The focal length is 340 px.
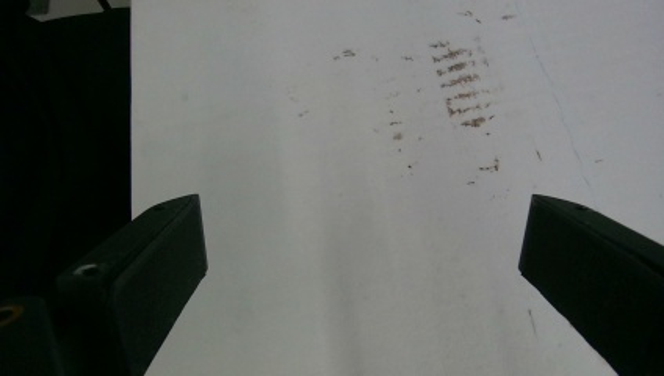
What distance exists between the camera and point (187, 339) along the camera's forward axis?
0.667 feet

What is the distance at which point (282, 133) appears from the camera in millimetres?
237

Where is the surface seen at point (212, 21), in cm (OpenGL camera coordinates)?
(-9.3, 13.0, -26.4)

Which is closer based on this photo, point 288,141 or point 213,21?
point 288,141

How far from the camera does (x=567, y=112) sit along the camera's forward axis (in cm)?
23.6

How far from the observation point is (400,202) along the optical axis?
22.2 centimetres

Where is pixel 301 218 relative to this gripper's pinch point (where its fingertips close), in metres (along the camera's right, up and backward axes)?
(-0.028, -0.014, -0.109)

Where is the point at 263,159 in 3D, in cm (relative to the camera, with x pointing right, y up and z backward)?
(-4.6, 1.9, -23.2)

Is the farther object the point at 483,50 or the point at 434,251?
the point at 483,50

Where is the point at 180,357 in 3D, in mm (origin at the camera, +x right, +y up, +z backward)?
(-89, -101, -201)

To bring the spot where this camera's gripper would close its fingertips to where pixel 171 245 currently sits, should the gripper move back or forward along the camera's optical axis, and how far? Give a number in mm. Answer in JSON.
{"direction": "back", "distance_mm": 34}

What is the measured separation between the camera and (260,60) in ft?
0.830

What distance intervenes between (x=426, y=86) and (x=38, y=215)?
34.1 cm

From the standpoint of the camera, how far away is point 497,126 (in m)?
0.235

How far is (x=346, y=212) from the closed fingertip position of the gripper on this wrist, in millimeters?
109

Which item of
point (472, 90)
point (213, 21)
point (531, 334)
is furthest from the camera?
point (213, 21)

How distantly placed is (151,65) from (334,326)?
229 millimetres

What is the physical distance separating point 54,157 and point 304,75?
251 mm

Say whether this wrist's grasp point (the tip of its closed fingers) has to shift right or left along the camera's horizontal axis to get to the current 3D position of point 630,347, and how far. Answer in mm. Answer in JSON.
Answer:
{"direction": "right", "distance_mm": 48}

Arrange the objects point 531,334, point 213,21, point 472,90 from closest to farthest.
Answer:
point 531,334 → point 472,90 → point 213,21

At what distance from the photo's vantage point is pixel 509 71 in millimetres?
246

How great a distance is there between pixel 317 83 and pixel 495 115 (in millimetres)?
128

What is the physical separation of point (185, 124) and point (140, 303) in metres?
0.199

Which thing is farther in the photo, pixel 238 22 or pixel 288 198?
pixel 238 22

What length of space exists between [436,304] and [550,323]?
0.222ft

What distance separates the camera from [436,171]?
0.227 m

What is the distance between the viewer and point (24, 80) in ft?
1.085
